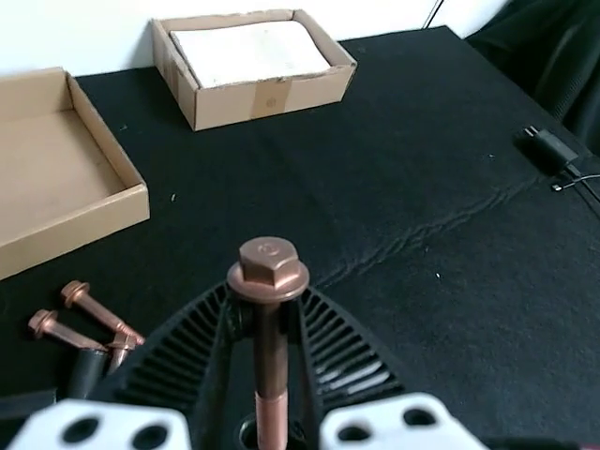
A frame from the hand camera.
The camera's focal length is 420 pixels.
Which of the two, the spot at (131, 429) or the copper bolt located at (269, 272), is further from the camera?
The copper bolt located at (269, 272)

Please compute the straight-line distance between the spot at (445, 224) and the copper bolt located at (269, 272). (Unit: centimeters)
Approx. 34.7 centimeters

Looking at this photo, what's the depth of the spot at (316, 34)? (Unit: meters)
Approx. 0.490 meters

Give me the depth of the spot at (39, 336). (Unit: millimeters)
Approx. 276 millimeters

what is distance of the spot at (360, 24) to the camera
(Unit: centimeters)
Approx. 57.8 centimeters

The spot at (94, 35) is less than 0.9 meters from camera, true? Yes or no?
Yes

